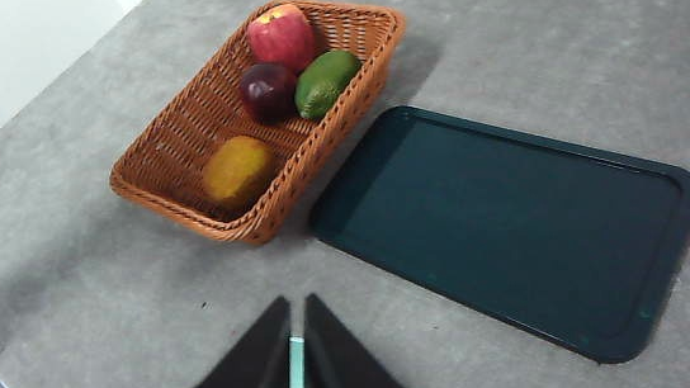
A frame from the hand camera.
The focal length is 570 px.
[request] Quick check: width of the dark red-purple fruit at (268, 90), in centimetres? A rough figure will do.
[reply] ~5cm
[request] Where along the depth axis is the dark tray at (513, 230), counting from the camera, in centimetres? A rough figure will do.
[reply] ~43cm
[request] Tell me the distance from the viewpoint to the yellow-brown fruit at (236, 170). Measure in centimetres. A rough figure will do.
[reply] ~50cm
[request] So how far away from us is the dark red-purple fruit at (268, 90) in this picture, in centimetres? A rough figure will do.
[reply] ~55cm
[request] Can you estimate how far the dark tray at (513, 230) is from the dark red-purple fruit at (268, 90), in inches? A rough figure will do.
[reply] ~10in
